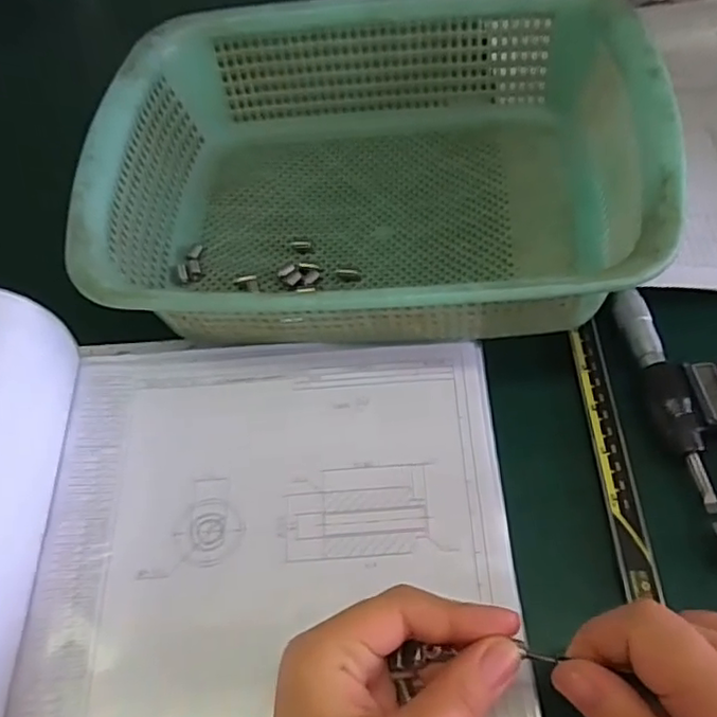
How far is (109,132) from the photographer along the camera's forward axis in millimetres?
375

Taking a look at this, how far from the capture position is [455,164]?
0.431 meters

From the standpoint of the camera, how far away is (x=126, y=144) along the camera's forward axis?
38.4 cm

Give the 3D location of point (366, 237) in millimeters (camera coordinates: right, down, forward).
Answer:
(6, -74, 417)

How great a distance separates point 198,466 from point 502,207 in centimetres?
23.3

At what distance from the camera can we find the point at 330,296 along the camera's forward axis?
0.978ft

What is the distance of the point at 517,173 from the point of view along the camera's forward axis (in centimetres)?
41.1

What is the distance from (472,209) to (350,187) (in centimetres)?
8.4

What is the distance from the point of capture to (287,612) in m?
0.283

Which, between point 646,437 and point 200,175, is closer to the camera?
point 646,437

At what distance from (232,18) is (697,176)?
304mm

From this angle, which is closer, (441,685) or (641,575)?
(441,685)

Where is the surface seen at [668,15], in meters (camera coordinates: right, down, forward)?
(0.233, -0.255, 0.508)

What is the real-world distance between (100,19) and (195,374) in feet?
1.548

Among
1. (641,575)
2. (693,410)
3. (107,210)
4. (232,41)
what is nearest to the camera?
(641,575)

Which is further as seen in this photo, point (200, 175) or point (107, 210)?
point (200, 175)

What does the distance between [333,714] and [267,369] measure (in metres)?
0.195

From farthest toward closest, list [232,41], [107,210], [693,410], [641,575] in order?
1. [232,41]
2. [107,210]
3. [693,410]
4. [641,575]

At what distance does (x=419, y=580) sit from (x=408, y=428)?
3.01 inches

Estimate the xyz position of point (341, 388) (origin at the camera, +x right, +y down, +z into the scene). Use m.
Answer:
(-0.008, 0.016, 0.343)

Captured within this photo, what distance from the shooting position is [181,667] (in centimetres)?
27.3

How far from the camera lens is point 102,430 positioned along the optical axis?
1.103 feet

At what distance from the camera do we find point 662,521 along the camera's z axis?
0.301m
